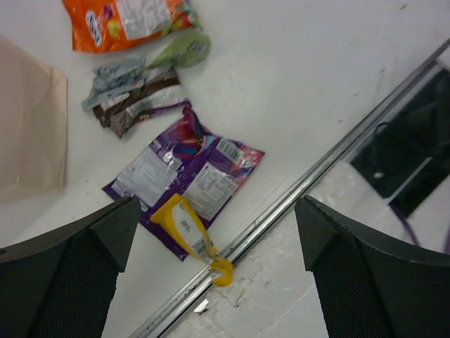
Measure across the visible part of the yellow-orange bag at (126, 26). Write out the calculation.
Real span ≈ 15.2 cm
Opposite edges: (72, 26), (200, 26)
Span in the image = 200 - 72 = 128 px
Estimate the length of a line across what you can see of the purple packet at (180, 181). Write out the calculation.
Real span ≈ 15.0 cm
Opposite edges: (142, 224), (220, 137)
Span in the image = √((220 - 142)² + (224 - 137)²) = 117 px
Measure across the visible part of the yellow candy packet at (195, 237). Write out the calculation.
Real span ≈ 12.1 cm
Opposite edges: (163, 205), (232, 274)
Span in the image = √((232 - 163)² + (274 - 205)²) = 98 px
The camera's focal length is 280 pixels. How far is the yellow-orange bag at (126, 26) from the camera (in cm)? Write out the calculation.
Depth = focal length × real span / span in the image = 280 × 15.2 / 128 = 33.2 cm
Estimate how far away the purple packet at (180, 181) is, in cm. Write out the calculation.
Depth = focal length × real span / span in the image = 280 × 15.0 / 117 = 35.9 cm
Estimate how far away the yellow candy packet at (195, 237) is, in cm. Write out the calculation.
Depth = focal length × real span / span in the image = 280 × 12.1 / 98 = 34.6 cm
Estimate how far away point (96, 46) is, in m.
0.332
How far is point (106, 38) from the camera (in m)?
0.329
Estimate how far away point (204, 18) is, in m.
0.376
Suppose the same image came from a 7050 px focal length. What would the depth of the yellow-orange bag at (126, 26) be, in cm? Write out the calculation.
Depth = focal length × real span / span in the image = 7050 × 15.2 / 128 = 837.2 cm
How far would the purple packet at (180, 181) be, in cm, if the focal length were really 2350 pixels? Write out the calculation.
Depth = focal length × real span / span in the image = 2350 × 15.0 / 117 = 301.3 cm
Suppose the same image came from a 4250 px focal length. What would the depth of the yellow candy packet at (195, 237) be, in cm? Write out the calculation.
Depth = focal length × real span / span in the image = 4250 × 12.1 / 98 = 524.7 cm
